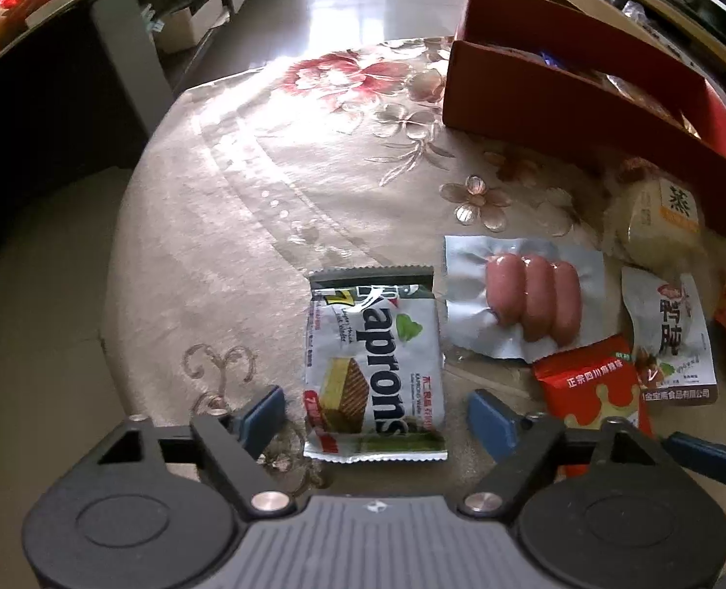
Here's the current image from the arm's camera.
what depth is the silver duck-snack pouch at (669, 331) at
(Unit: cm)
I'd estimate 14.7 cm.
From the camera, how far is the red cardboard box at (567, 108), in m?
It's about 0.173 m away.
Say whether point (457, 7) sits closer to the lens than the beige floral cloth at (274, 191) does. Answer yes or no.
No
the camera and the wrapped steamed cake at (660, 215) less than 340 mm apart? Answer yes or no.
Yes
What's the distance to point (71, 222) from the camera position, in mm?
About 451 mm.
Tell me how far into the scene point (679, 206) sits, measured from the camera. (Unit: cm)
Looks like 14.8 cm.
